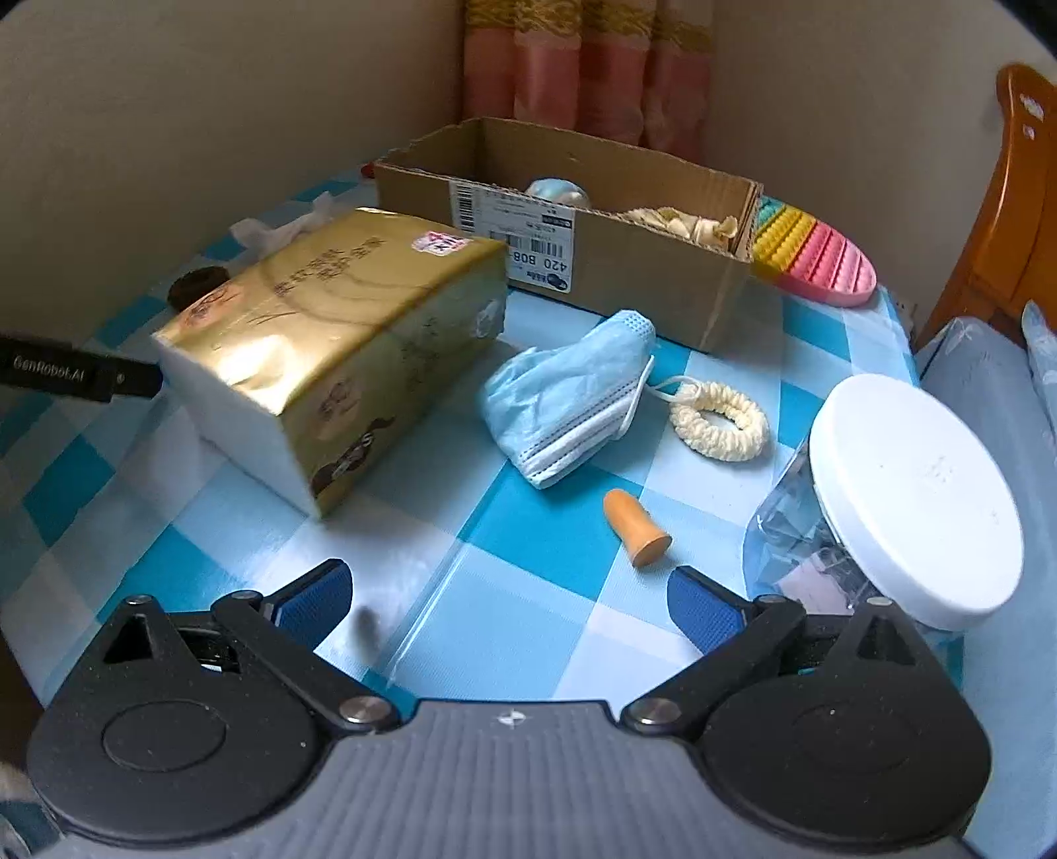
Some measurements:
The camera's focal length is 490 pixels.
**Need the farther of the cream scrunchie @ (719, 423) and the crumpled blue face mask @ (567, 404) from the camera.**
I'd go with the cream scrunchie.

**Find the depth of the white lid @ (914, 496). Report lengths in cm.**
The camera is 11.0 centimetres from the white lid @ (914, 496).

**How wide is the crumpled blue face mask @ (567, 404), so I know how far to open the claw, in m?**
I'd say 0.044 metres.

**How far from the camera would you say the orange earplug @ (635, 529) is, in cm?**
About 16.7 centimetres from the camera.

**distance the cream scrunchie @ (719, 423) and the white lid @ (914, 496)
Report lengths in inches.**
Close to 4.4 inches.

